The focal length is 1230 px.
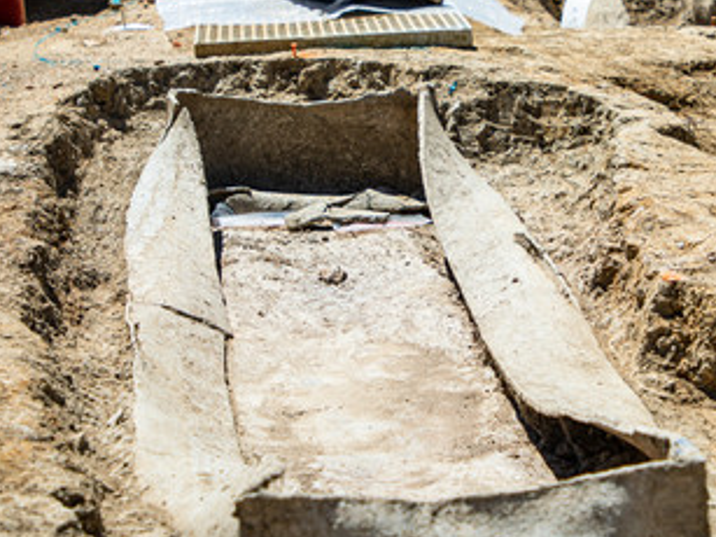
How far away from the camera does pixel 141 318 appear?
14.0 ft

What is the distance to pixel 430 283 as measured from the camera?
5.20 meters

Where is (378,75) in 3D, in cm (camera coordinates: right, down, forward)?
(11, -100, 635)

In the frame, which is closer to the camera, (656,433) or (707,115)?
(656,433)

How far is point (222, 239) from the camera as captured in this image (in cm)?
556

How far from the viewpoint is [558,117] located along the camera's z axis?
19.6ft

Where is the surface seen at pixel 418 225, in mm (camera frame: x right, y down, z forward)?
(281, -199, 5684)

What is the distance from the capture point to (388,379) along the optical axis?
4.52 metres

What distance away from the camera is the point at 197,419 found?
3.88 meters

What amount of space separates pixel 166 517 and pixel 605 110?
10.7 ft

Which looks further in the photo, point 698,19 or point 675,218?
point 698,19

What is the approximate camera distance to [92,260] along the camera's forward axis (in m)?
5.13

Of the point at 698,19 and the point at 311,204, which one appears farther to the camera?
the point at 698,19

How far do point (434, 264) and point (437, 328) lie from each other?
523 mm

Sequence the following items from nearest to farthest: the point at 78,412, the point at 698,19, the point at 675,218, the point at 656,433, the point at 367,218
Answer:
the point at 656,433
the point at 78,412
the point at 675,218
the point at 367,218
the point at 698,19

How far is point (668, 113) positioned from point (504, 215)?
128 centimetres

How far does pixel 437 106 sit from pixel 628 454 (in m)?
3.00

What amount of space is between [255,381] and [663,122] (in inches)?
94.4

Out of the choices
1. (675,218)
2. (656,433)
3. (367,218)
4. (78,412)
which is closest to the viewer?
(656,433)

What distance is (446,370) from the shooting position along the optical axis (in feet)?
15.0

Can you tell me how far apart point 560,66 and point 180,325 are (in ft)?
9.45

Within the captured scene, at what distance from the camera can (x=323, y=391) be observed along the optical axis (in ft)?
14.6

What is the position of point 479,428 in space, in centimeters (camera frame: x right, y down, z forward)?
(41, 53, 415)
